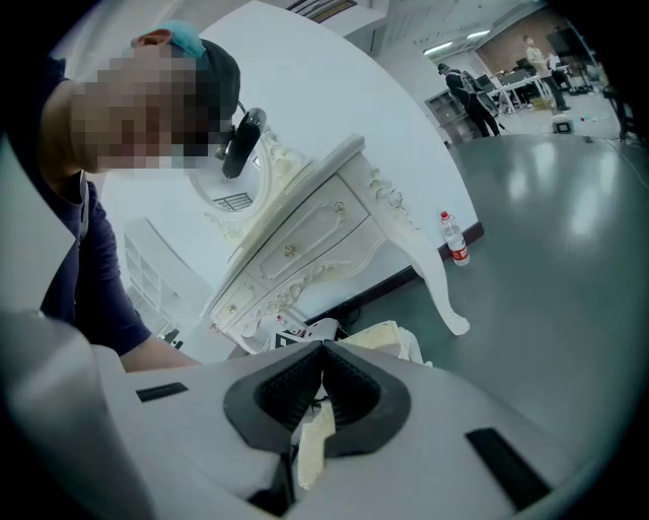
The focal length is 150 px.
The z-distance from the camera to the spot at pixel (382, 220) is 32.9 centimetres.
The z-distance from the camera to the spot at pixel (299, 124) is 53.5 centimetres.
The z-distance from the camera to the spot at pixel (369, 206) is 31.9 centimetres.
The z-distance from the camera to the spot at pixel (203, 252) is 96.8 centimetres.
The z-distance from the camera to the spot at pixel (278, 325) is 126.3 centimetres.
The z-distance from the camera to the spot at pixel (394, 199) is 29.4 centimetres.
